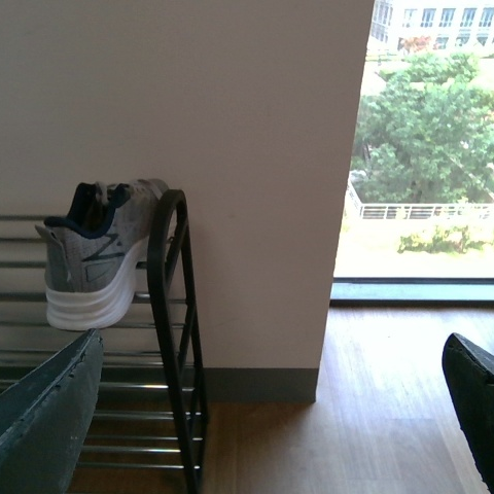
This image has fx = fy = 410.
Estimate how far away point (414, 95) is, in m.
0.939
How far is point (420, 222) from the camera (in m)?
1.167
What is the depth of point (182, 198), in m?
0.542
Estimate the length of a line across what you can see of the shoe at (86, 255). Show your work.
Physical span ≈ 16.3 cm
Edge pixels: (63, 328), (108, 186)
Apparent span = √((108 − 63)² + (328 − 186)²) = 149 px
